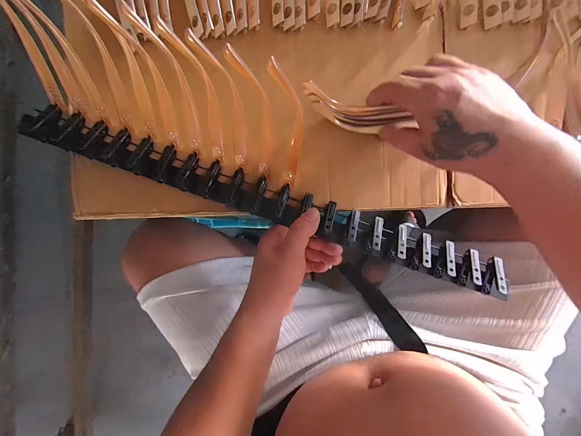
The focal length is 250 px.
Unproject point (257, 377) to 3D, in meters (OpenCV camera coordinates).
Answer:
(-0.035, 0.166, 0.264)

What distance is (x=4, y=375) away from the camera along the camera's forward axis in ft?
2.329

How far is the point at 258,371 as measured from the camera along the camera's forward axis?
10.39 inches

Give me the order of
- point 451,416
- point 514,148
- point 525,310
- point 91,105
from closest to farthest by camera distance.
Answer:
point 514,148 < point 451,416 < point 91,105 < point 525,310

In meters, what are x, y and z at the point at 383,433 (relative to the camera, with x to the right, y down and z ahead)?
(0.082, 0.191, 0.226)

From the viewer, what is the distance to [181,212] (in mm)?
304

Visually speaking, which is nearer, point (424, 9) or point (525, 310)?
point (424, 9)

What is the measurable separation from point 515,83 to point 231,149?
1.102 feet

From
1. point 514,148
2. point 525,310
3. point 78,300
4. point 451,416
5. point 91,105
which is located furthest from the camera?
point 78,300

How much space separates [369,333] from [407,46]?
0.361m

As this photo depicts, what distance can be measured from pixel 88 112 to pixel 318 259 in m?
0.319

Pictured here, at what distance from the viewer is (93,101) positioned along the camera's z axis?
282 millimetres

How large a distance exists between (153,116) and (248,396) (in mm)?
313

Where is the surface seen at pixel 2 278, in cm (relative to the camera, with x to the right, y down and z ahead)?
(-74.6, 15.6, 65.9)

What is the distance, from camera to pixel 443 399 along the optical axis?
23.7cm

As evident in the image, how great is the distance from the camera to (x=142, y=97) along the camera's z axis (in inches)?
10.62

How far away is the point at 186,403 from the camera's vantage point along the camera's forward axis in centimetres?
26.6

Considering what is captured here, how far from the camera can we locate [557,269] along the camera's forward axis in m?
0.218

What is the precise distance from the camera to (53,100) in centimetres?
29.4

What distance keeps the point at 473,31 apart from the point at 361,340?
401 millimetres

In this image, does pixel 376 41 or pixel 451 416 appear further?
pixel 376 41

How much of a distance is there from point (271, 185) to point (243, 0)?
8.41 inches
